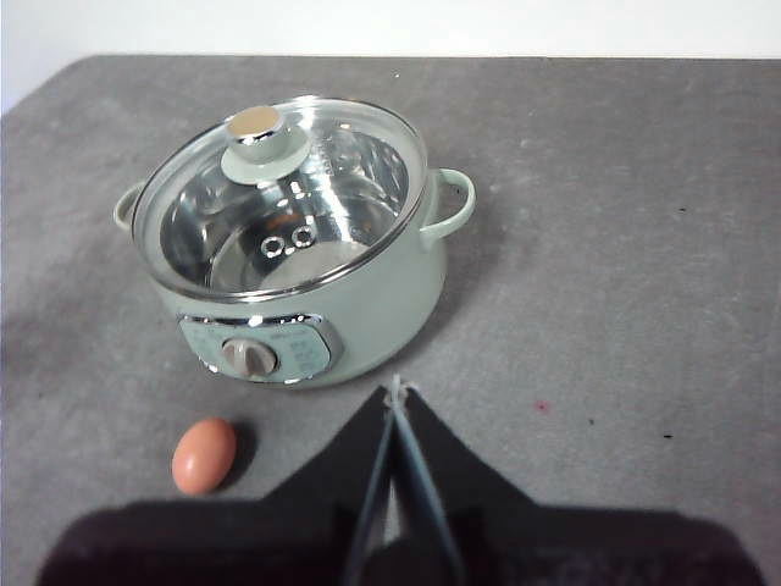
Aligning the claw with the egg in the end effector's frame takes 14.4 cm to the left and 18.7 cm down.
To reach the lid, the hand has to go left.
Relative to the end effector, the pot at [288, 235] falls on the left.
